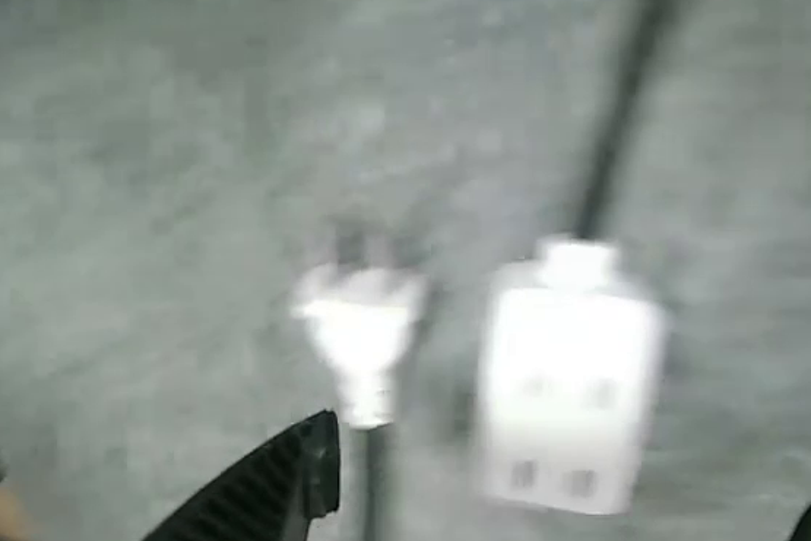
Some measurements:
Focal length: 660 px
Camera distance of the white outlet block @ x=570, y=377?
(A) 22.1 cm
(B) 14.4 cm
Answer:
(B) 14.4 cm
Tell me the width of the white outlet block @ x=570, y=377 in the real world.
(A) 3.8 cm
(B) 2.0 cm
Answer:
(A) 3.8 cm
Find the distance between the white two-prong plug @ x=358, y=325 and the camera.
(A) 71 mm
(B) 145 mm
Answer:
(B) 145 mm
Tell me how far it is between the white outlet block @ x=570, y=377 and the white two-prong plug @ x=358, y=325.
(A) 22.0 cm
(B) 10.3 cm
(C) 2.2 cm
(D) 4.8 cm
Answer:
(D) 4.8 cm
